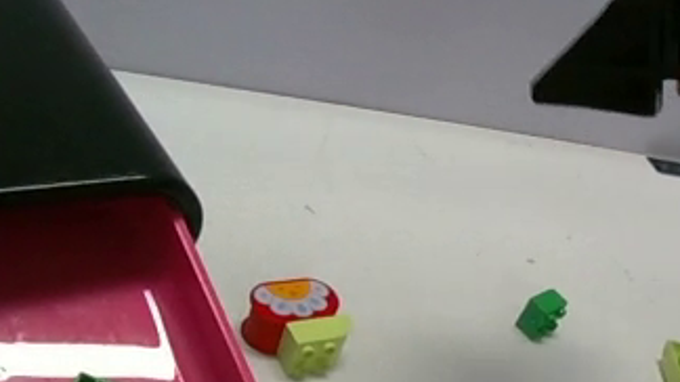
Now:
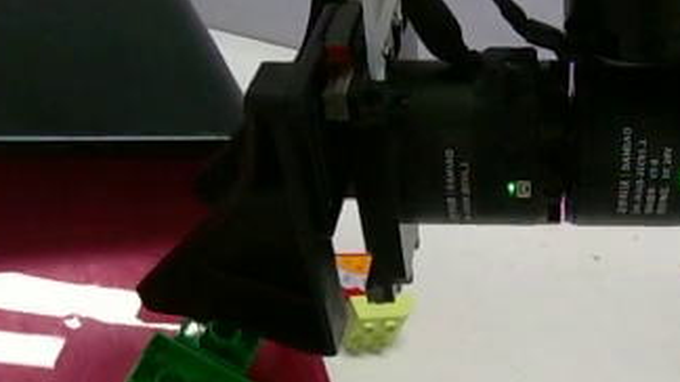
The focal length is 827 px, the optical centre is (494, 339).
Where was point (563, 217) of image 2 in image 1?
moved
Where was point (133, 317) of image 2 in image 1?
[60, 364]
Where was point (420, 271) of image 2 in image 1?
[357, 291]
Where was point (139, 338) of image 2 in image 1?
out of view
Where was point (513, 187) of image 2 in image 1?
moved
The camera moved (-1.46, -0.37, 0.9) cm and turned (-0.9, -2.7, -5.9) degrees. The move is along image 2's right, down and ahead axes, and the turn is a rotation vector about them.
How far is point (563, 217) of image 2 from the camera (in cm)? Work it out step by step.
In image 1: it moved, so can't triangulate
Depth by eye ≈ 28.0 cm
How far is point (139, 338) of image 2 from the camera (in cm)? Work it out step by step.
In image 1: out of view, so can't triangulate
Depth by eye ≈ 34.2 cm
